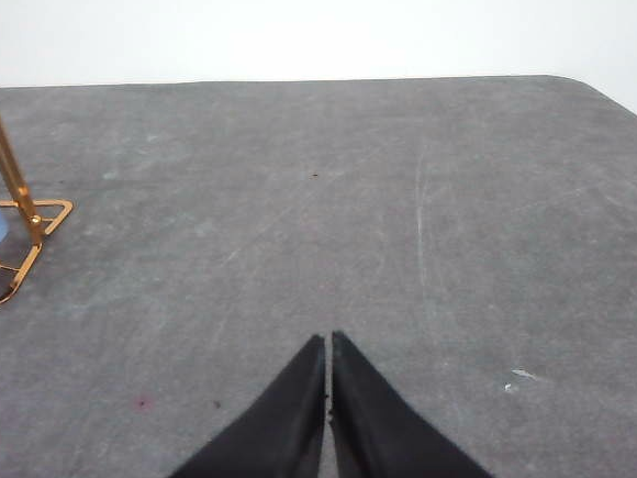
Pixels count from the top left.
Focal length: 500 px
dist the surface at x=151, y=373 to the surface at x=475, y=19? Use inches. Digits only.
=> 23.3
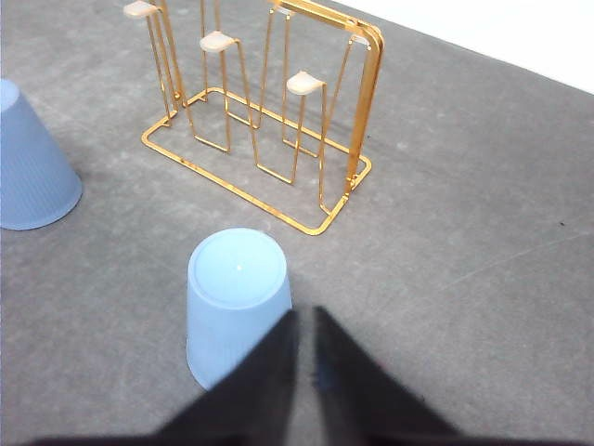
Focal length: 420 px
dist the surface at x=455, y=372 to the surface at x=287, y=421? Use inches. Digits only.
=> 10.5
